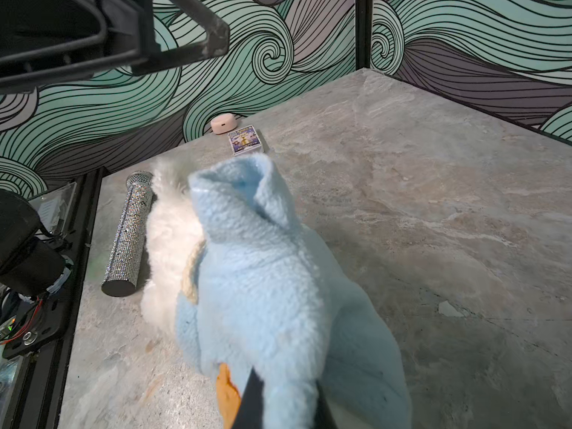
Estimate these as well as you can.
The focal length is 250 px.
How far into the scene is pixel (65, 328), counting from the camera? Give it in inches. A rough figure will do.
approx. 13 in
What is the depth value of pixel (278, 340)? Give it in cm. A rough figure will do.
approx. 7 cm
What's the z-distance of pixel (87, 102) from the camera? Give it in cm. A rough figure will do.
approx. 53 cm
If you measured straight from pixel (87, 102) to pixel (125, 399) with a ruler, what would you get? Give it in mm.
approx. 545 mm
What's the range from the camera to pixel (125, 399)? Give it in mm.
approx. 259 mm
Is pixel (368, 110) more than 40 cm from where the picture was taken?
yes
